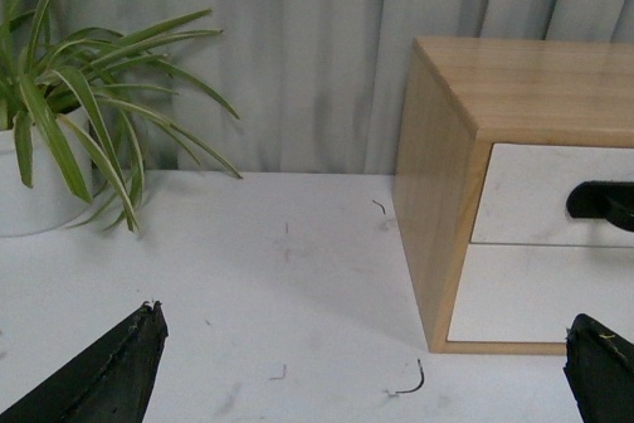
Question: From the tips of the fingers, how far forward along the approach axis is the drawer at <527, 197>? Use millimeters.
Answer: 224

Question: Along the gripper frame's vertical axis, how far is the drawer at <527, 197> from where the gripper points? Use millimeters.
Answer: 99 down

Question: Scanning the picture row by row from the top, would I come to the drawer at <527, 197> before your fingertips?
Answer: yes

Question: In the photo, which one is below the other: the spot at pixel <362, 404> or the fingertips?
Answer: the spot at pixel <362, 404>

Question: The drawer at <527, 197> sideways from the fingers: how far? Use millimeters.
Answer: 140 right

